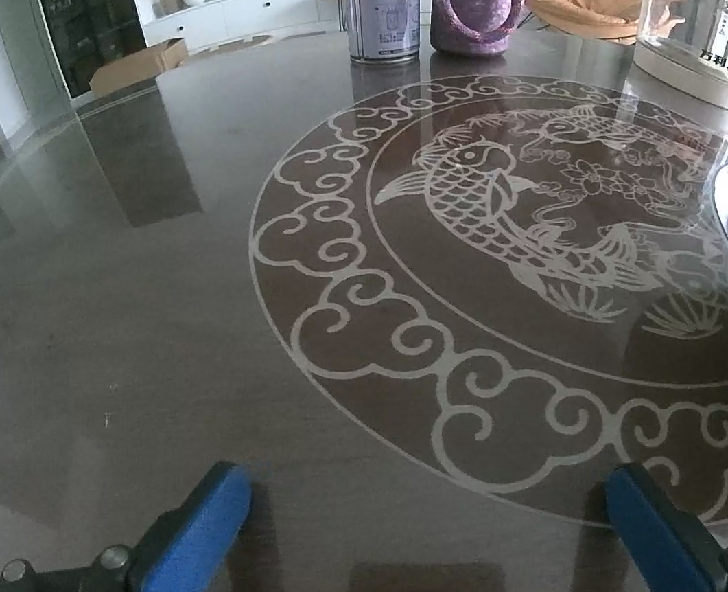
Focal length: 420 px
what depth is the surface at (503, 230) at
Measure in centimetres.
Maybe 17.2 centimetres.

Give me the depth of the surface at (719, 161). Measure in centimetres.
I'd estimate 21.1 centimetres.

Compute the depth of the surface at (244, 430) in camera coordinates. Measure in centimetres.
Close to 12.6 centimetres.

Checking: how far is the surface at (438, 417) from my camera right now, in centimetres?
I'd say 12.1 centimetres.

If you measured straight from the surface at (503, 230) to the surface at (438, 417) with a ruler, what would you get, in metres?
Around 0.090 metres.

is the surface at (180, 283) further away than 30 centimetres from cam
No.

